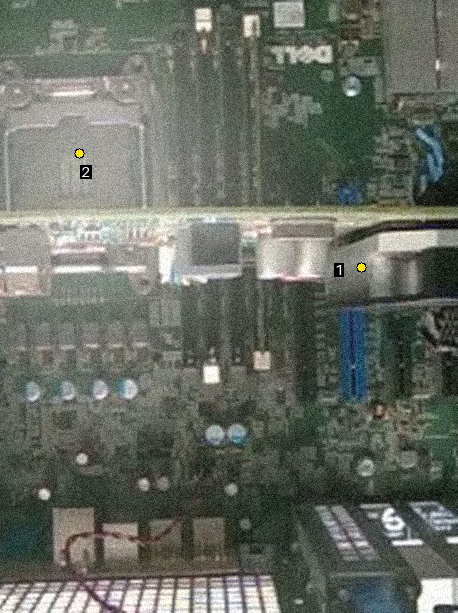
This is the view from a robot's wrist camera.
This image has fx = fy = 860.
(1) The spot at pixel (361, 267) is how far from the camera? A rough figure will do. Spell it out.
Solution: fourteen centimetres
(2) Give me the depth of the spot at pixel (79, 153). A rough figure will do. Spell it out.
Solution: thirty-seven centimetres
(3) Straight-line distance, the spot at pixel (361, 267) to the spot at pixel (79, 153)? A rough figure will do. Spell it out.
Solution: twenty-five centimetres
